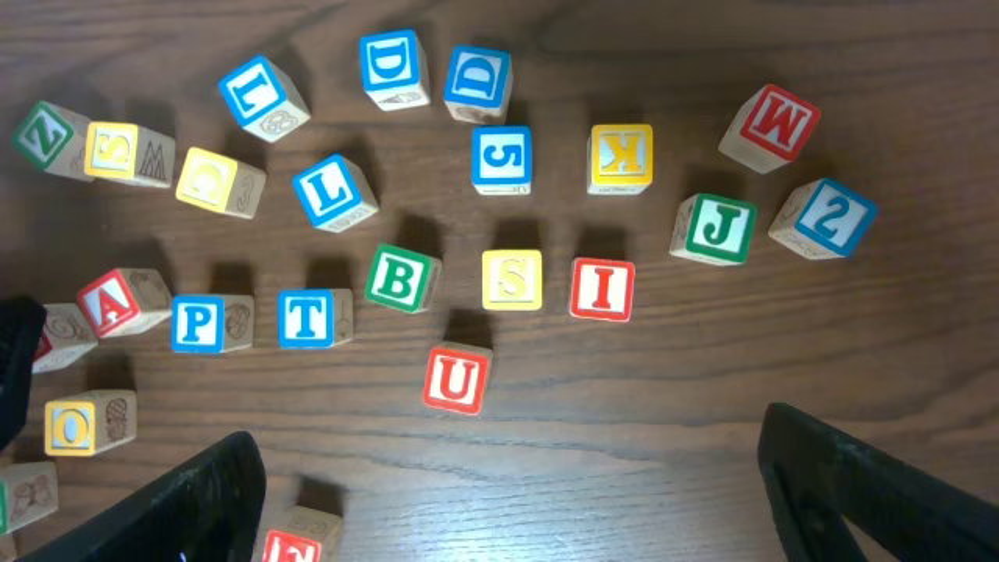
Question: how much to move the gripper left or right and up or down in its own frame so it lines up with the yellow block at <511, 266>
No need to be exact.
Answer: Shift 1cm right and 3cm down.

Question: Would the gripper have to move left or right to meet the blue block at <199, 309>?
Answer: Pretty sure it's left.

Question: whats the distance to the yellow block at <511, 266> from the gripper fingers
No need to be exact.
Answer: My estimate: 17cm.

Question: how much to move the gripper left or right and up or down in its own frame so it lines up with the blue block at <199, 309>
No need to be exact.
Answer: Shift 16cm left and 6cm down.

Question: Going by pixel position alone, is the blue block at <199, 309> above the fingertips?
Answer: Yes.

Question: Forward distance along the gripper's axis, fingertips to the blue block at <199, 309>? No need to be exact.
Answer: Approx. 17cm.

